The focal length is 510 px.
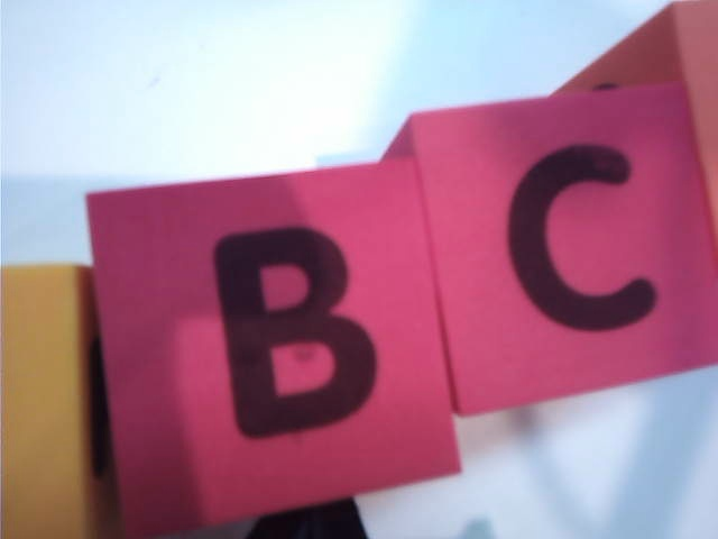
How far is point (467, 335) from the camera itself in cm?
8.3

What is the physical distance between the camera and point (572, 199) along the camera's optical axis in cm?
8.7

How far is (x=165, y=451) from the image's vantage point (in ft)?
0.25

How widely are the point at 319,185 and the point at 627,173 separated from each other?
5.4 centimetres

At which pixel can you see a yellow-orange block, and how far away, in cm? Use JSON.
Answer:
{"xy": [39, 393], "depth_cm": 7.3}

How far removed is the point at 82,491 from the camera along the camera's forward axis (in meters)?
0.07

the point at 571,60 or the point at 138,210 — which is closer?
the point at 138,210

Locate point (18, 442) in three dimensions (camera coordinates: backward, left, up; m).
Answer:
(-0.072, 0.049, -0.024)

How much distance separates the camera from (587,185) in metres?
0.09

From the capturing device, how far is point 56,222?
0.12 m

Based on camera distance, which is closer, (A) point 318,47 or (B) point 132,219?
(B) point 132,219

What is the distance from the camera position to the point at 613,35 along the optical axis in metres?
0.15

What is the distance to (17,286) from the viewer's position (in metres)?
0.07

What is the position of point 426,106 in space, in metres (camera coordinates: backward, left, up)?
(-0.136, -0.016, 0.044)

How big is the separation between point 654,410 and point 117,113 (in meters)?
0.16

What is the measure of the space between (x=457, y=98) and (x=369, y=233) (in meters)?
0.07

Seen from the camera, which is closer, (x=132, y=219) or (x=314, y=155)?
(x=132, y=219)
